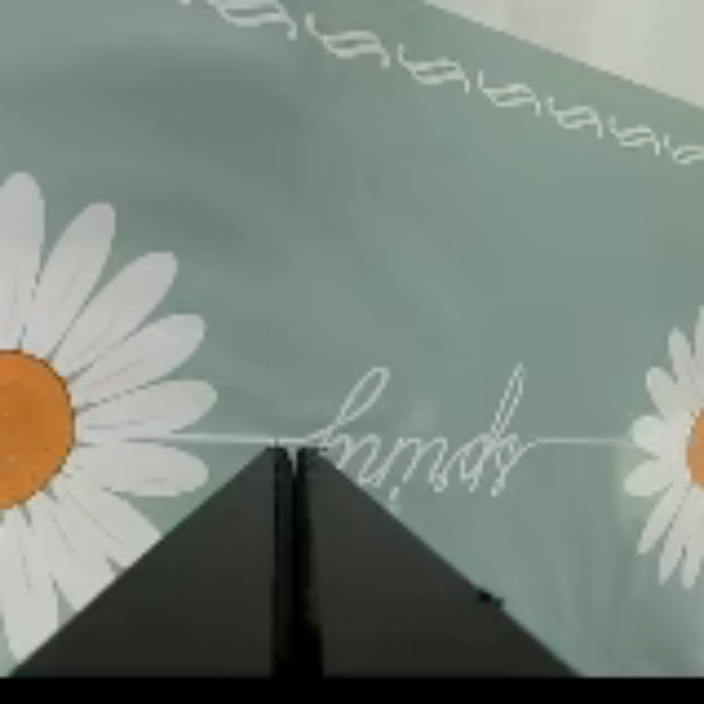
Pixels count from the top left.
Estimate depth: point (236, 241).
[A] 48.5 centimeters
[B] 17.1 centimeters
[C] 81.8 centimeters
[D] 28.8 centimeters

[D]

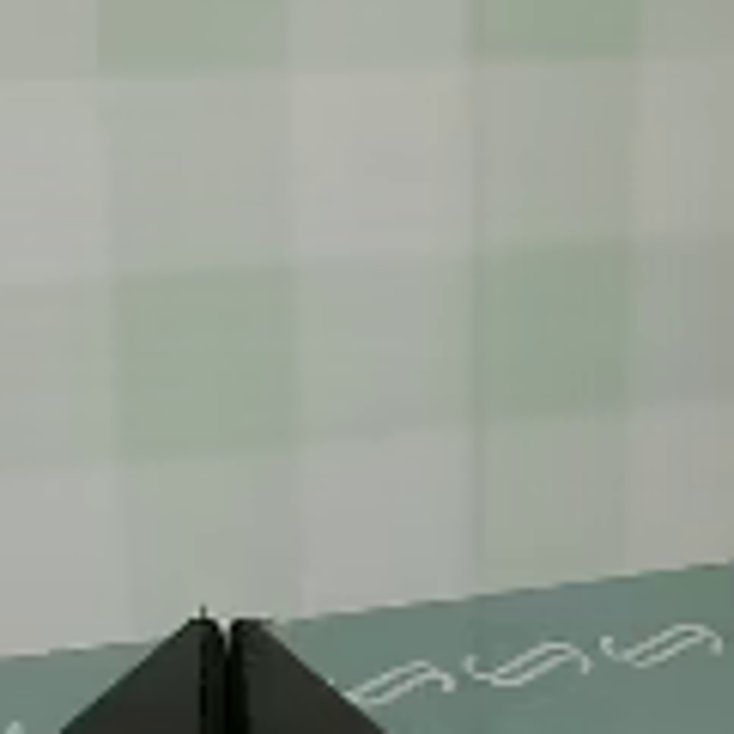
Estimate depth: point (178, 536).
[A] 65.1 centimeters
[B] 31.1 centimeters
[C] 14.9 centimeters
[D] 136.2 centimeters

[B]

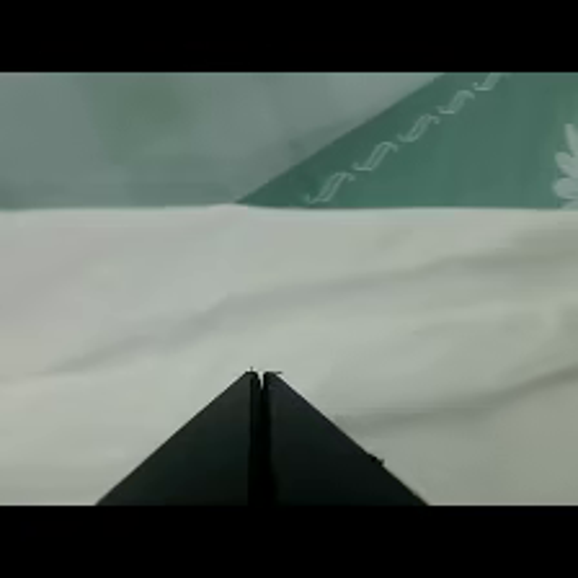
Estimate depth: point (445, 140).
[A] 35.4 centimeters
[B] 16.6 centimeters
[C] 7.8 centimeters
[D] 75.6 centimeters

[A]

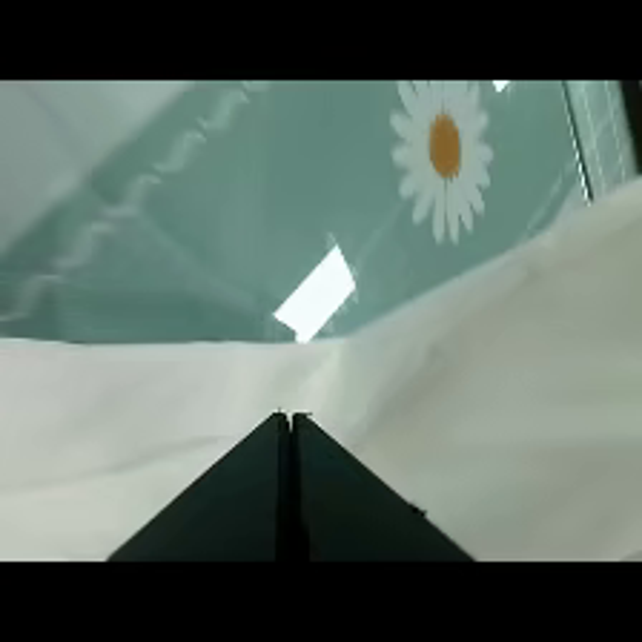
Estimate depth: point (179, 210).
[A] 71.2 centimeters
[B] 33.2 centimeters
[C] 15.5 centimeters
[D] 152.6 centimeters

[B]

